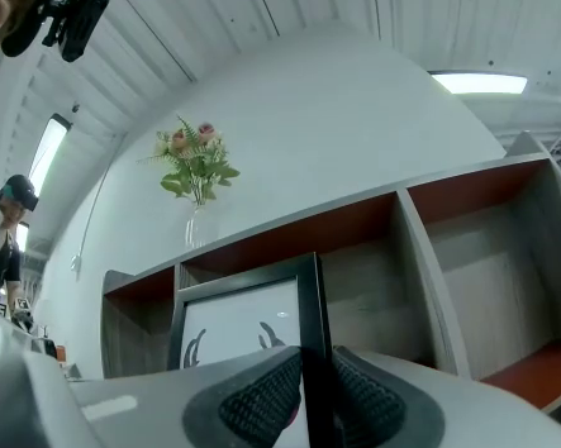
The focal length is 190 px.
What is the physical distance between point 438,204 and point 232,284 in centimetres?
26.2

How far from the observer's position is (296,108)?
1.750 ft

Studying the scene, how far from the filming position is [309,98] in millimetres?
537

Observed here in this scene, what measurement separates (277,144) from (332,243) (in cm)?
32.0

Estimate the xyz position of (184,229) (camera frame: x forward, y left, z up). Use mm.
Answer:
(506, 258, -10)

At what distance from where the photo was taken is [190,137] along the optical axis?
1.146 feet

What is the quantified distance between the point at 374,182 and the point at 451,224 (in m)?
0.156

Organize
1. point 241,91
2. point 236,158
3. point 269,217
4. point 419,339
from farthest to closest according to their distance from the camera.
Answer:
point 241,91, point 236,158, point 269,217, point 419,339

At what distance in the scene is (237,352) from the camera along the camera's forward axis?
12.3cm

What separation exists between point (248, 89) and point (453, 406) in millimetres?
966

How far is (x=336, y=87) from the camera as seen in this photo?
517 mm

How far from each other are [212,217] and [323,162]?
0.255 metres

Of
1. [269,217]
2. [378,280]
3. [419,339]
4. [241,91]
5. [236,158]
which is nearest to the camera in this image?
[419,339]

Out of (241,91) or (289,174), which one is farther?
(241,91)

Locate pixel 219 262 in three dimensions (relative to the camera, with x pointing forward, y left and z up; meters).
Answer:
(0.285, 0.093, -0.056)

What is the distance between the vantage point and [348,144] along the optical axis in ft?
1.294

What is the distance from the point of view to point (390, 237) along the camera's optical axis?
0.261 meters

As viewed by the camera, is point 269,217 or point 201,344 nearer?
point 201,344

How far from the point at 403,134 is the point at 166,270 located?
1.699 feet

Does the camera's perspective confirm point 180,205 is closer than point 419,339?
No

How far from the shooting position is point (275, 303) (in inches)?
5.04

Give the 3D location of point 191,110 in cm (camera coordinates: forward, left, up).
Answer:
(91.0, 45.7, 57.5)

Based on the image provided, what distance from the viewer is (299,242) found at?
263mm
